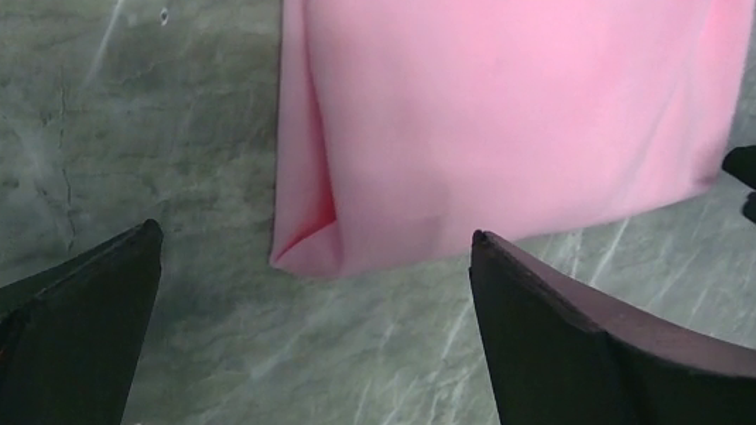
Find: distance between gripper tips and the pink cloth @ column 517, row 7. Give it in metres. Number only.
0.102
